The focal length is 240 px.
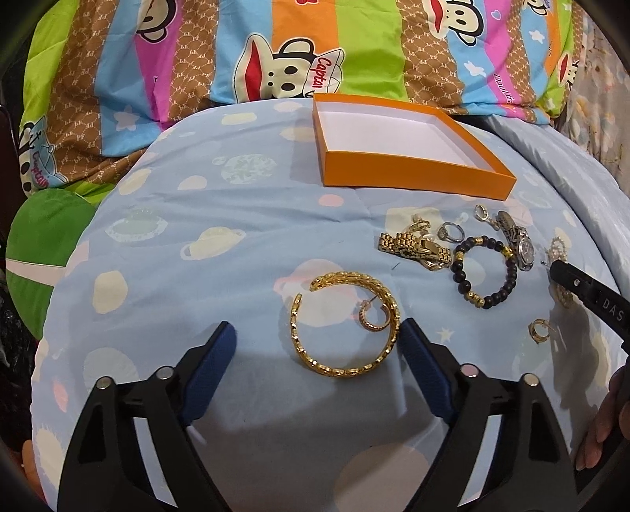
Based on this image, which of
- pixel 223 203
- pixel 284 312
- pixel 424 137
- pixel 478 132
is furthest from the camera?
pixel 478 132

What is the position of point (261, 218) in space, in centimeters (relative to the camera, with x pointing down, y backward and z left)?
(-2.6, -16.9, 3.8)

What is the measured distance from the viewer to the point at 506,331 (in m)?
0.114

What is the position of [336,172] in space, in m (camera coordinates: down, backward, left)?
(-0.066, -0.182, -0.017)

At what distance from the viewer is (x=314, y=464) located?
78 mm

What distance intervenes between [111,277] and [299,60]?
46.4cm

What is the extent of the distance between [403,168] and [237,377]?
18.7cm

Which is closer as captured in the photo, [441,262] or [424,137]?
[441,262]

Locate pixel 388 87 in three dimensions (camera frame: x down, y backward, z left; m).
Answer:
(-0.332, -0.377, -0.144)

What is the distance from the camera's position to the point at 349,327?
4.78 inches

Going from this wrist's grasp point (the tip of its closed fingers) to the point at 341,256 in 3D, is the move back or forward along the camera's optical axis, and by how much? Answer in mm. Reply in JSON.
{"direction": "forward", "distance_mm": 19}

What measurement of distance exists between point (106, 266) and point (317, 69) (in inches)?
18.61

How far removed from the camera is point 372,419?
9.2 centimetres

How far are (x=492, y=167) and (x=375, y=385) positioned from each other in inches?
10.62

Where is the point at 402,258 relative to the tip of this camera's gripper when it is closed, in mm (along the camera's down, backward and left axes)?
(-33, -20, -57)

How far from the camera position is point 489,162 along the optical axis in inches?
8.64

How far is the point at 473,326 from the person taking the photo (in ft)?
0.389

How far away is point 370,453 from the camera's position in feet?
0.265

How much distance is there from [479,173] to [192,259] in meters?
0.249

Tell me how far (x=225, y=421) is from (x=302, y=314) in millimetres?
69

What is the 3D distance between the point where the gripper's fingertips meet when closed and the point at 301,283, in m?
0.022

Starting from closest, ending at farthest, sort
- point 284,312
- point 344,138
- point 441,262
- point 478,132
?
1. point 284,312
2. point 441,262
3. point 344,138
4. point 478,132

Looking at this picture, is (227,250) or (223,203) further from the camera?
(223,203)

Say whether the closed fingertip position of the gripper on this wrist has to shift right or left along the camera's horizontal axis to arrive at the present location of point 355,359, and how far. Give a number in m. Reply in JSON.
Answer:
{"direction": "right", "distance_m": 0.020}

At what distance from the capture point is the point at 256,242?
155 mm

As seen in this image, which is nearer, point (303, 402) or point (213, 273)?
point (303, 402)

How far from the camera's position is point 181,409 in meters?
0.055
